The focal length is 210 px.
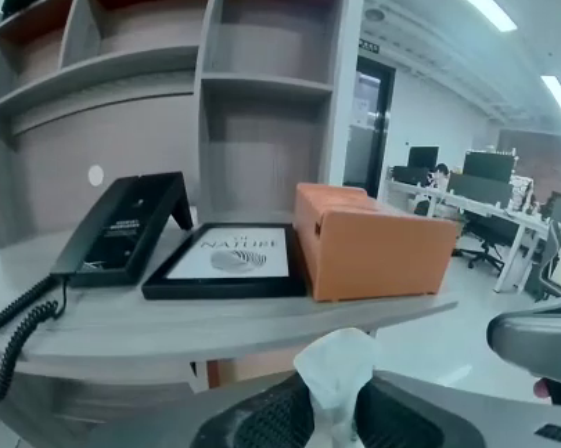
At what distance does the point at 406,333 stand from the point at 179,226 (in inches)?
50.56

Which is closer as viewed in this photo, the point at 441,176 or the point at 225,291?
the point at 225,291

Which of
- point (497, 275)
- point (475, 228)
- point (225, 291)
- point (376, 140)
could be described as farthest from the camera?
point (376, 140)

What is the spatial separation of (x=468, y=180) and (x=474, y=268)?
1.064m

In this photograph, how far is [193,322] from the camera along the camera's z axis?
6.14 inches

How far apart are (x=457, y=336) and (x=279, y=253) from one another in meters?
1.433

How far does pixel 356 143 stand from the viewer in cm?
325.3

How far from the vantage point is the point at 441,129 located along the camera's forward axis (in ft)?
10.175

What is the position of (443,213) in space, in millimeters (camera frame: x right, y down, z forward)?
(2046, -216, 2127)

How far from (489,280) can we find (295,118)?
2511 mm

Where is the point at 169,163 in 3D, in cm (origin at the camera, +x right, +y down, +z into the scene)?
(-26.9, -14.9, 49.9)

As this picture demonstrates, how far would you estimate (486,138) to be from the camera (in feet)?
10.385

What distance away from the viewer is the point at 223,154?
510 mm

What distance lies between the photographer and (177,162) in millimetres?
502

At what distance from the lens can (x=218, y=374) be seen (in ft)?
0.714

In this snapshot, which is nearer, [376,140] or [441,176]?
[441,176]

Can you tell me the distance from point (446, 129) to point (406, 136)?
3.330 ft

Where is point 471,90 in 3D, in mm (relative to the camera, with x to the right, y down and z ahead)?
(3184, -2670, 2500)

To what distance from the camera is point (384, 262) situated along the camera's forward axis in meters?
0.165

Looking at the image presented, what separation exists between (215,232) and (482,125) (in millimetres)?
5652

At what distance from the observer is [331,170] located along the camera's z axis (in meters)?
0.576

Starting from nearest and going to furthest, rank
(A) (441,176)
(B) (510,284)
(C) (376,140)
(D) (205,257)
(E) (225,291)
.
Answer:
(E) (225,291), (D) (205,257), (B) (510,284), (A) (441,176), (C) (376,140)

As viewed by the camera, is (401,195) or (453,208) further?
(401,195)
